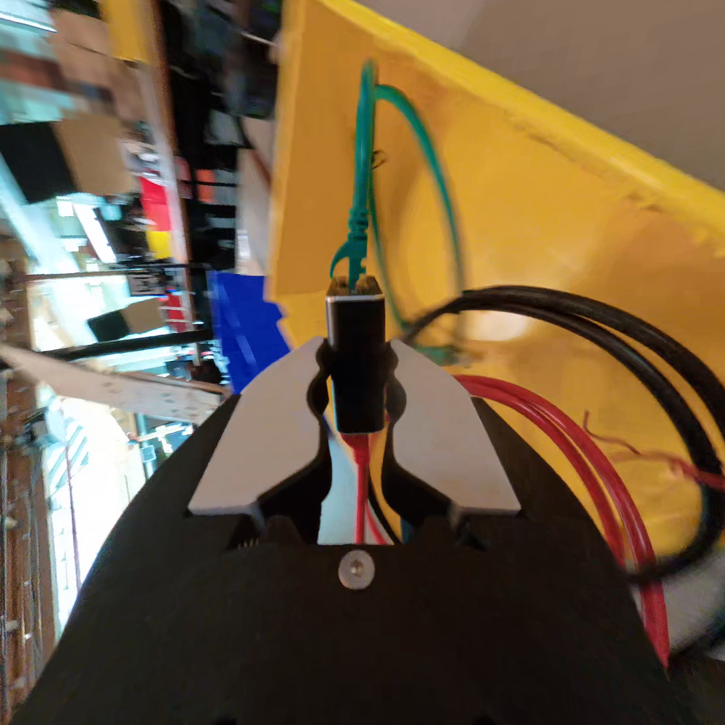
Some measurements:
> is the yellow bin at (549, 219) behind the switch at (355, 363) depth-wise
Yep.
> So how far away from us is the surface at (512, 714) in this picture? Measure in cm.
3.7 centimeters or so.
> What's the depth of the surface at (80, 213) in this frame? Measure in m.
About 1.510 meters from the camera.
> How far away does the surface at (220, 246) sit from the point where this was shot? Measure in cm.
207.0 centimeters, roughly.
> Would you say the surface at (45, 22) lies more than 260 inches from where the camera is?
Nope.
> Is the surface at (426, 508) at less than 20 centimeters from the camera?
Yep.
